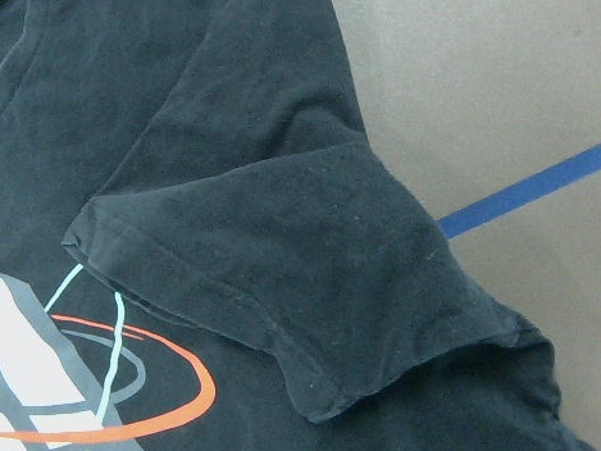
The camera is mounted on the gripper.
(1) In terms of distance from the camera, by what margin does pixel 71,241 exceed pixel 527,341 (centimeters)?
Solution: 6 cm.
(2) Tell me the distance from the viewpoint to pixel 190,48. Measure in centimeters.
Solution: 30 cm.
(3) How far does the camera sit from pixel 360,197 (centimeters)?
Solution: 25 cm.
(4) Estimate, in the real 3D scene, the distance from pixel 527,341 to pixel 360,197. Measure in centimeters.
Solution: 9 cm.
(5) Which is closer: pixel 194,139, pixel 529,387?
Solution: Pixel 529,387.
(6) If I'm looking through this camera, how far away is pixel 358,447 (centimeters)?
Solution: 27 cm.
(7) how far is pixel 358,447 from pixel 529,387 in real life
Measure in centimeters.
Solution: 8 cm.
(8) For the log: distance between pixel 71,241 and pixel 194,139 (centimeters)?
Solution: 9 cm.
